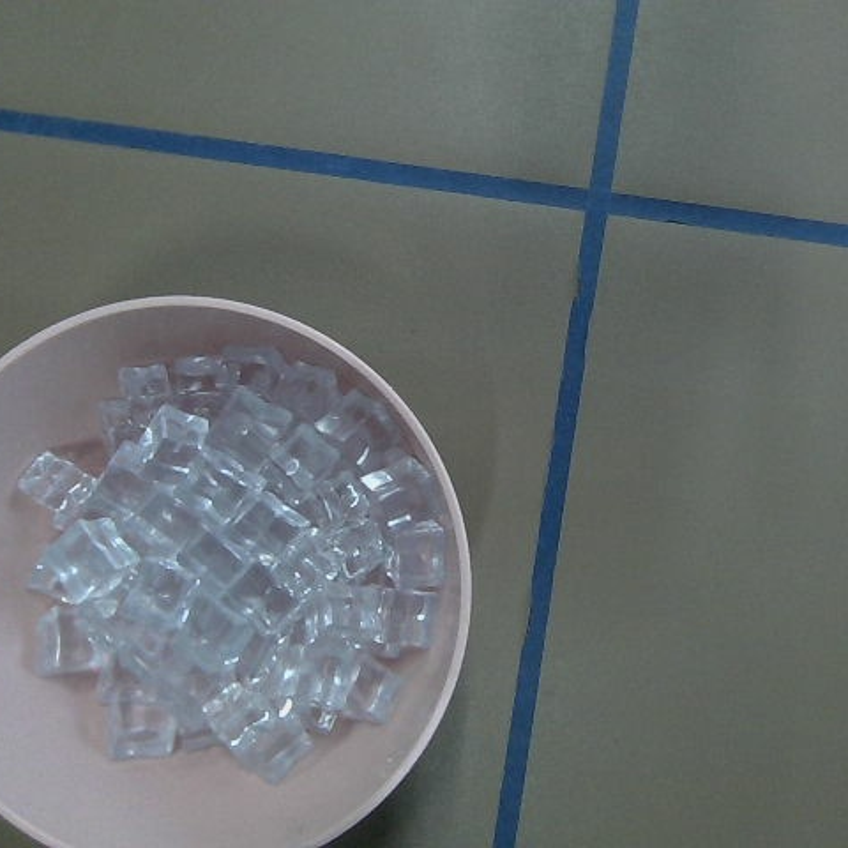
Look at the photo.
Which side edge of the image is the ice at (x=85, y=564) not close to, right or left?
Right.
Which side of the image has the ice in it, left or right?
Left.
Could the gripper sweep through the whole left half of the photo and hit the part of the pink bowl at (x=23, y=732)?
Yes.
